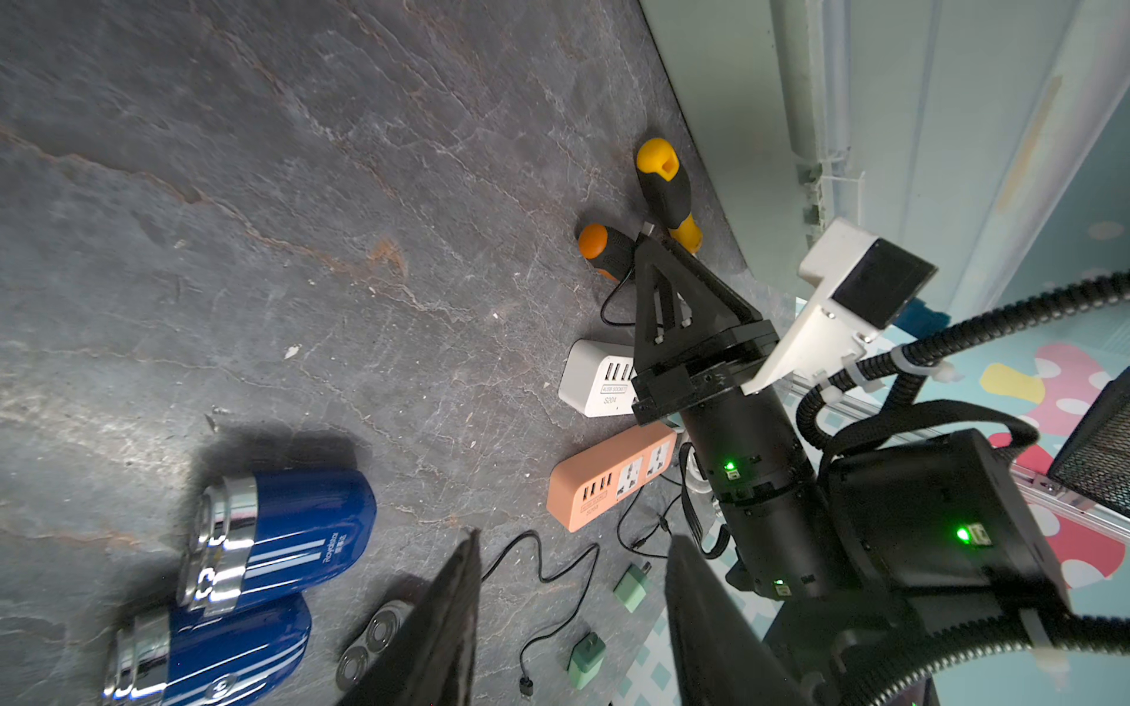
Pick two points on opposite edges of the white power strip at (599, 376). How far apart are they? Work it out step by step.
Physical size ≈ 5.4 cm
Opposite edges: (594, 417), (604, 343)
Apparent size = √((604 - 594)² + (417 - 343)²) = 75 px
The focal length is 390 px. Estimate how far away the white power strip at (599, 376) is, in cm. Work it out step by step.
Depth = focal length × physical size / apparent size = 390 × 5.4 / 75 = 28.1 cm
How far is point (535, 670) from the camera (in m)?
0.448
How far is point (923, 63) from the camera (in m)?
0.186
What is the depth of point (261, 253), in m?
0.159
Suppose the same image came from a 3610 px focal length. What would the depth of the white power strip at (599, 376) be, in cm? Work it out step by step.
Depth = focal length × physical size / apparent size = 3610 × 5.4 / 75 = 259.9 cm
